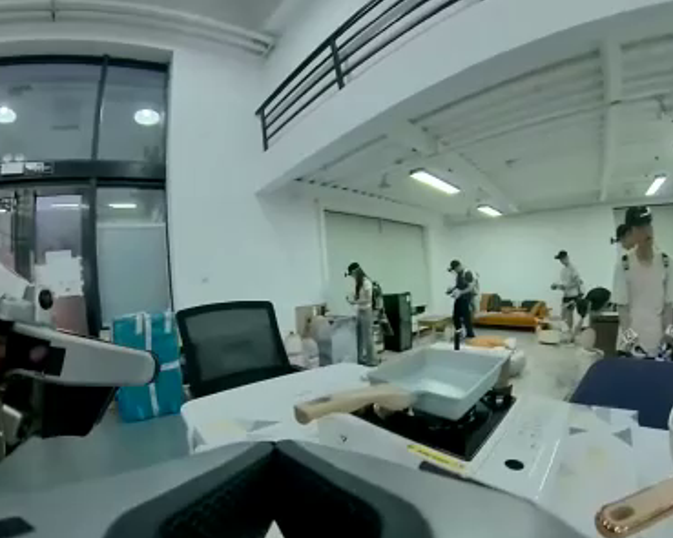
How far from the pan seen at 456,378 is point 374,203?
16.4 feet
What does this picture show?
A wide view of a white-walled room with a square pan on a stove on a white table, an office chair beside it, and several people in caps in the background.
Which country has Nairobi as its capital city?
Nairobi is the capital of Kenya.
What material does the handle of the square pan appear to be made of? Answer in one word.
Wood
If I drew a straight line from point 336,72 to point 515,278, how long would it be?
17.2 feet
Point 73,192 closer than point 500,247? (yes/no)
yes
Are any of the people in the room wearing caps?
Yes, they wear dark caps.
